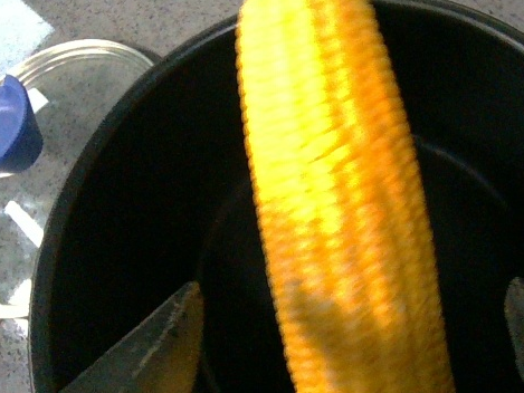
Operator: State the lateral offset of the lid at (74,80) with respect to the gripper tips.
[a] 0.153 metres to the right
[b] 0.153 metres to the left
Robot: [b] 0.153 metres to the left
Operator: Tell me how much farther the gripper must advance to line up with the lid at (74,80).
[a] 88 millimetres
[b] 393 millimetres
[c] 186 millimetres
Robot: [c] 186 millimetres
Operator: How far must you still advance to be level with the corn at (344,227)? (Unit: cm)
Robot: 0.9 centimetres.
